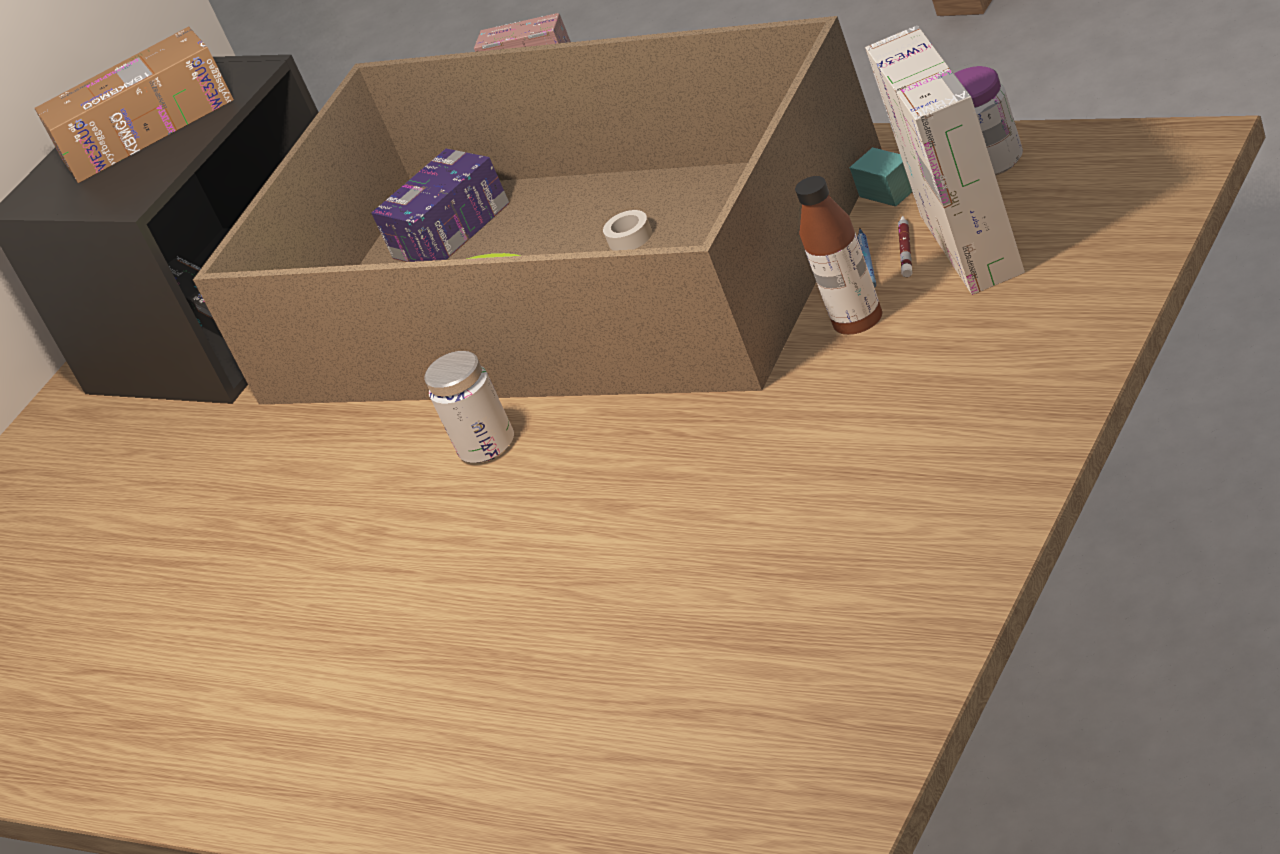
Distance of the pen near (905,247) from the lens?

Roughly 2.73 m

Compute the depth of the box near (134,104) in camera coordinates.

Roughly 2.90 m

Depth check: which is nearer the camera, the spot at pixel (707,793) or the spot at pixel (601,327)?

The spot at pixel (707,793)

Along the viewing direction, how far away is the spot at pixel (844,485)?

Roughly 2.48 m

